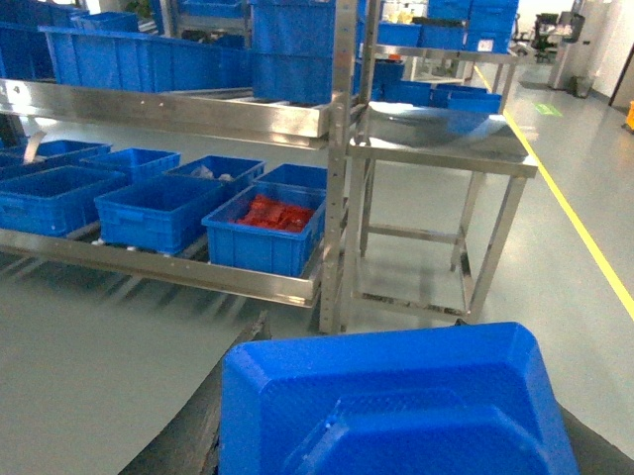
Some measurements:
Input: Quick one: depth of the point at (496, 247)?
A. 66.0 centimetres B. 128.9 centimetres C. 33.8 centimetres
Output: B
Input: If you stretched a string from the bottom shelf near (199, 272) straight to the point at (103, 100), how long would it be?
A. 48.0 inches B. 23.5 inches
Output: B
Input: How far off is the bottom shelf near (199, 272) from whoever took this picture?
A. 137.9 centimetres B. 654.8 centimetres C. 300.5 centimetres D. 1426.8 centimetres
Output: A
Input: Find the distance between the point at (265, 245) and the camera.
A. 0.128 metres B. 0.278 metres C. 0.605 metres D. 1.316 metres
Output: D
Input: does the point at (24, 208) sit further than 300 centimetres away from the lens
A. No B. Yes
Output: A
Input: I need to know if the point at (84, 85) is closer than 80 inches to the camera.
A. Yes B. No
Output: A
